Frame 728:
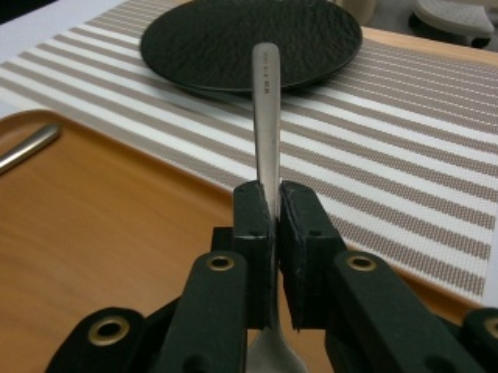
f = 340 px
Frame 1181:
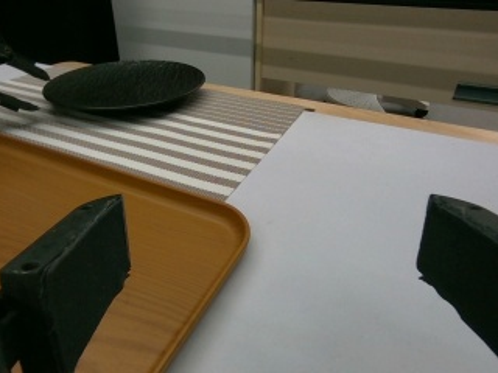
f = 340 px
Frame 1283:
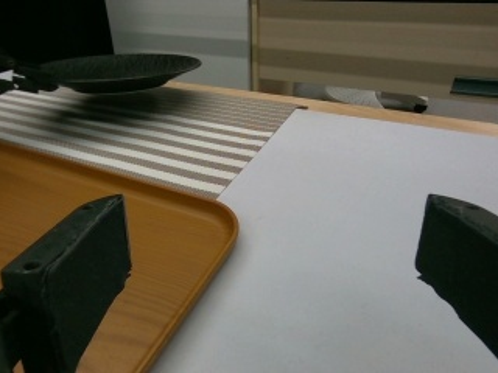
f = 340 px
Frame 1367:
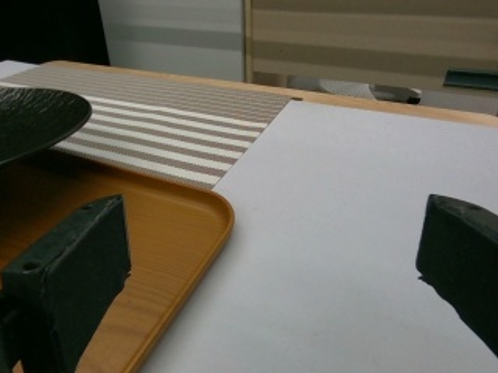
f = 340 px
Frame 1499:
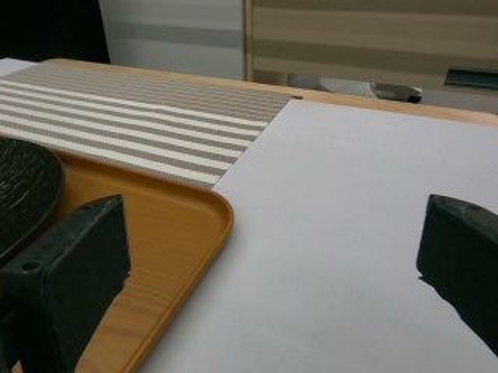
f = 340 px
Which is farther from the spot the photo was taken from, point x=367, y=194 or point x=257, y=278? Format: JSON {"value": "point x=367, y=194"}
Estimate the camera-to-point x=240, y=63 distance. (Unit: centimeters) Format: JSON {"value_cm": 150.0}
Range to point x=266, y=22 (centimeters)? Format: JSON {"value_cm": 139.2}
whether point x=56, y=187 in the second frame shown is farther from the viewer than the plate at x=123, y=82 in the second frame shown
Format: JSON {"value": false}
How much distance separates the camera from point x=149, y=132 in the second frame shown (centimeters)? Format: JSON {"value_cm": 36.6}
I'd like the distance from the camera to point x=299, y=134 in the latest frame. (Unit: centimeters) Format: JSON {"value_cm": 34.6}
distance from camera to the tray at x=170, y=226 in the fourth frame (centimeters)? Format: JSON {"value_cm": 23.3}
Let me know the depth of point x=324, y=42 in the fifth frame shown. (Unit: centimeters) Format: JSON {"value_cm": 135.7}
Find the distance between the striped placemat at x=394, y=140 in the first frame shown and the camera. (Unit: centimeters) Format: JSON {"value_cm": 24.5}
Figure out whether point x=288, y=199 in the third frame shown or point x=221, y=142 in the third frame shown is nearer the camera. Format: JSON {"value": "point x=288, y=199 in the third frame shown"}
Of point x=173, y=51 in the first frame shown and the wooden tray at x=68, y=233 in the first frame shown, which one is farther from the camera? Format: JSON {"value": "point x=173, y=51 in the first frame shown"}
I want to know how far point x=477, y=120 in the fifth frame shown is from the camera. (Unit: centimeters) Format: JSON {"value_cm": 41.5}
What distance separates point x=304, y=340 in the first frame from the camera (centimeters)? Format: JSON {"value_cm": 15.1}
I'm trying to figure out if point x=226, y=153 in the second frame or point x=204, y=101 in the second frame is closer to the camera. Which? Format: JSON {"value": "point x=226, y=153 in the second frame"}
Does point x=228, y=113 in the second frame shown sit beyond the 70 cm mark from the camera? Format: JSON {"value": false}
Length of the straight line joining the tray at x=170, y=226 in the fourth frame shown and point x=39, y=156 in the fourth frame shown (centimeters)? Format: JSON {"value_cm": 16.7}
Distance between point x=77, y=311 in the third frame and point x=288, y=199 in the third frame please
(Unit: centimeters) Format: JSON {"value_cm": 21.6}
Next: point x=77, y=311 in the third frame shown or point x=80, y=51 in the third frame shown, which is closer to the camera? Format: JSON {"value": "point x=77, y=311 in the third frame shown"}
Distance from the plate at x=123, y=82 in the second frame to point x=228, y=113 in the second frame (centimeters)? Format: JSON {"value_cm": 17.7}
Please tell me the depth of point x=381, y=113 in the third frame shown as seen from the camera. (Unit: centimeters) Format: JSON {"value_cm": 46.1}
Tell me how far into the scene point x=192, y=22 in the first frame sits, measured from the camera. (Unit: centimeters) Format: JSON {"value_cm": 35.4}
